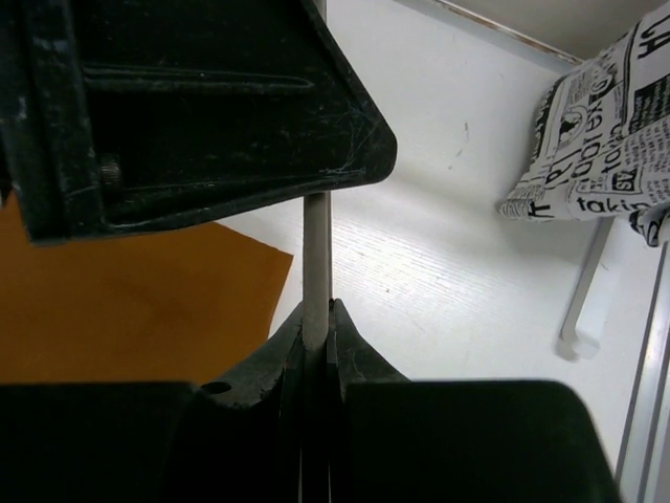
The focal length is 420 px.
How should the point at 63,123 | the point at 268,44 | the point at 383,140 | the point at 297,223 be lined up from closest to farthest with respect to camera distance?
the point at 63,123
the point at 268,44
the point at 383,140
the point at 297,223

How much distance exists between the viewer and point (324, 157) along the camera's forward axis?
0.10m

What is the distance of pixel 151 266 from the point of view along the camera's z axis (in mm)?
373

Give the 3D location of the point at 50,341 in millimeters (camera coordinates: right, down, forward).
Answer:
(-248, 75, 355)

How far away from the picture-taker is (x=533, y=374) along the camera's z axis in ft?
1.41

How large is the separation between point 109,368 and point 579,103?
0.51 metres

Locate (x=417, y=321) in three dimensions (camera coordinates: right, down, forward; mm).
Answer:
(82, 68, 422)

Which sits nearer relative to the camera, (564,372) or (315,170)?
(315,170)

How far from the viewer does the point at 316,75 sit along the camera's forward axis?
0.09 metres

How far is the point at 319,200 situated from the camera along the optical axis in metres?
0.11

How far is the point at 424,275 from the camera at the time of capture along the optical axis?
43.1 cm

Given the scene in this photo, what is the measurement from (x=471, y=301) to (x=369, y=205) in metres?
0.15

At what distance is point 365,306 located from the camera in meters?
0.42

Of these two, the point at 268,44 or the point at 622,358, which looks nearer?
the point at 268,44

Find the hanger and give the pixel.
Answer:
[317, 241]

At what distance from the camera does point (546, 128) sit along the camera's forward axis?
0.44 metres

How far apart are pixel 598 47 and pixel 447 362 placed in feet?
1.39

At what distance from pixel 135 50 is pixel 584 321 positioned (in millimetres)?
468
